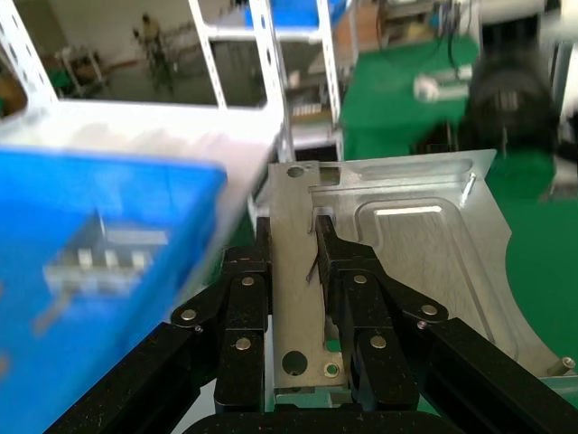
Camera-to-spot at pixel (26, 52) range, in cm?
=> Along the camera's viewing axis, the spot at pixel (26, 52) is 74.6 centimetres out.
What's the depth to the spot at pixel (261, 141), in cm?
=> The spot at pixel (261, 141) lies at roughly 57.5 centimetres from the camera.
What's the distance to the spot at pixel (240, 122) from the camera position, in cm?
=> In camera coordinates, the spot at pixel (240, 122) has a depth of 63.3 centimetres.
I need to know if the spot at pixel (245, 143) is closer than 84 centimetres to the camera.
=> Yep
